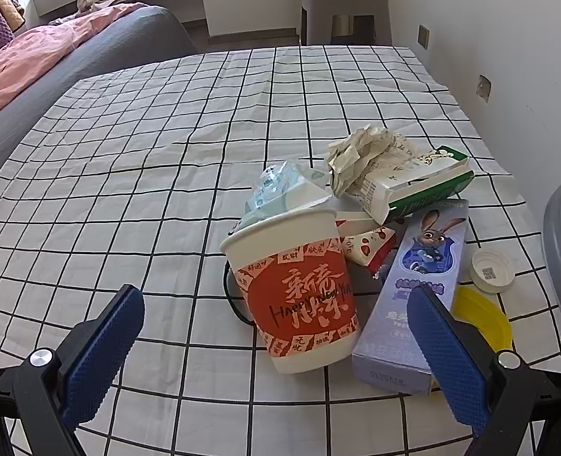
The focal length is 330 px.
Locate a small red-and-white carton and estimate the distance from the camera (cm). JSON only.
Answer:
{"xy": [367, 244], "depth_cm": 20.0}

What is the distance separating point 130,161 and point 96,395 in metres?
0.34

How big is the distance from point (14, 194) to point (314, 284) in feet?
1.38

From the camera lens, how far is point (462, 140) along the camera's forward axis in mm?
337

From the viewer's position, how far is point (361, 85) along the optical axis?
0.43 m

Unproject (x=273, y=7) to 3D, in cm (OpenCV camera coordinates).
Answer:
(-4.1, -134.5, 167.1)

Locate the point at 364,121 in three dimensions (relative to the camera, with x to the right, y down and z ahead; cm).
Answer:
(10.2, -12.7, 37.0)

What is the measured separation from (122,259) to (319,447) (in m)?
0.21

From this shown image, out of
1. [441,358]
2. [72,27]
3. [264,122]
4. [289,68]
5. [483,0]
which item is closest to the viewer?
[441,358]

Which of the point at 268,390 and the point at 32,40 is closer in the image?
the point at 268,390

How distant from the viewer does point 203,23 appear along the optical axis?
6.758 ft

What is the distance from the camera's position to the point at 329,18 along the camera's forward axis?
89.3 centimetres

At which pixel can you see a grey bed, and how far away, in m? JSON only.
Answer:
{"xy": [126, 45], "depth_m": 0.727}

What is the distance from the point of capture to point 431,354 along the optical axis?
90 mm

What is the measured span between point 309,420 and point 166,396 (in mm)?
93

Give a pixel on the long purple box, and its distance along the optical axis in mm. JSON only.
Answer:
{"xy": [408, 264], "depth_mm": 192}

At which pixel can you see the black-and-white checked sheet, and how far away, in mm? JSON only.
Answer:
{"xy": [147, 183], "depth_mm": 324}

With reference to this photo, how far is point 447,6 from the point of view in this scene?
2.735 feet

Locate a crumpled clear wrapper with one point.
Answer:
(274, 183)

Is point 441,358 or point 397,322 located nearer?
point 441,358

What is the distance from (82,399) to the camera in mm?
63

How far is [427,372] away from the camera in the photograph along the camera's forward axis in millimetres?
137
